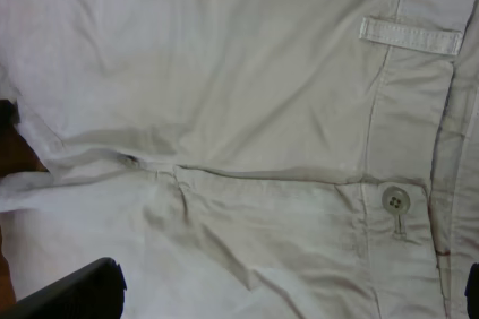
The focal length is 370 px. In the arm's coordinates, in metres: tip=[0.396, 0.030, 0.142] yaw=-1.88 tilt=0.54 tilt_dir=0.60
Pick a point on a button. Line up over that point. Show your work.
Button: at (395, 201)
Where the gripper would land: (398, 178)
Error right in the picture ≈ -0.001 m
Error up in the picture ≈ -0.015 m
Picture right, in the arm's axes = (cos(yaw), sin(yaw)) = (cos(-1.88), sin(-1.88)) = (-0.304, -0.953)
Picture up, in the arm's axes = (-sin(yaw), cos(yaw)) = (0.953, -0.304)
Move = error right × picture right + error up × picture up = -0.001 × (-0.304, -0.953) + (-0.015) × (0.953, -0.304) = (-0.014, 0.006) m
Goal = tip + move = (0.396, 0.030) + (-0.014, 0.006) = (0.382, 0.036) m
Length of the move = √((-0.014)² + 0.006²) = 0.015 m
Lined up already (within 0.02 m)? 0.015 < 0.02, so yes
